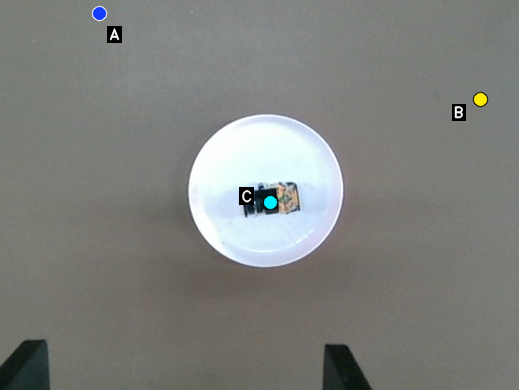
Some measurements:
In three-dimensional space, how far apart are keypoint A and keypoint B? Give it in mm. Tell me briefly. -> About 467 millimetres, straight-line.
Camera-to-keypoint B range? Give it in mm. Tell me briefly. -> That's 583 millimetres.
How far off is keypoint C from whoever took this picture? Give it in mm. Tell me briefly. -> Close to 553 millimetres.
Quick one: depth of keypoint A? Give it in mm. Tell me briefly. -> About 535 millimetres from the camera.
